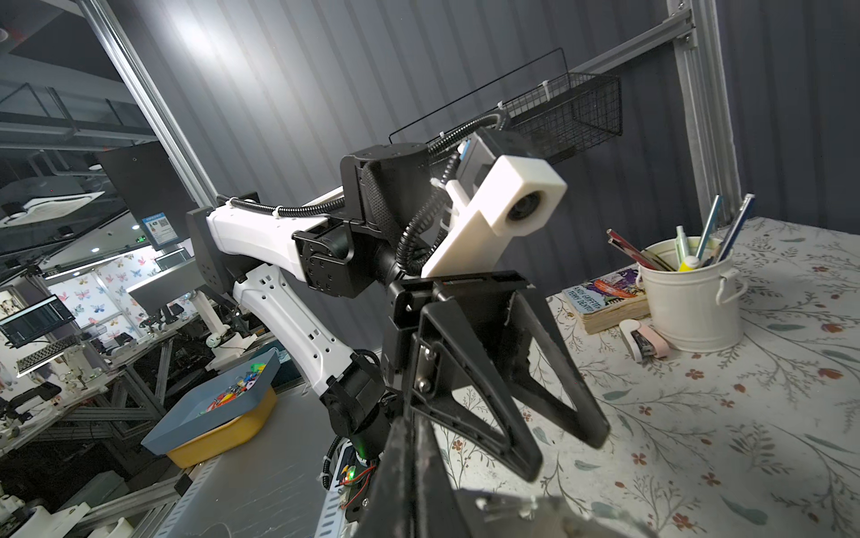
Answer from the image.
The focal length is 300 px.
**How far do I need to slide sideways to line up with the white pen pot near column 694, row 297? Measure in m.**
right: 0.348 m

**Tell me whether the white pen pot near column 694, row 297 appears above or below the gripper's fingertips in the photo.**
above

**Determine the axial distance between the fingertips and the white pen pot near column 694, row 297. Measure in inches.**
9.7 in

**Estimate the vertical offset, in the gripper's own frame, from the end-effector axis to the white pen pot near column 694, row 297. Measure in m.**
down: 0.115 m

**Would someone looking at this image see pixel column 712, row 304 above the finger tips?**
yes

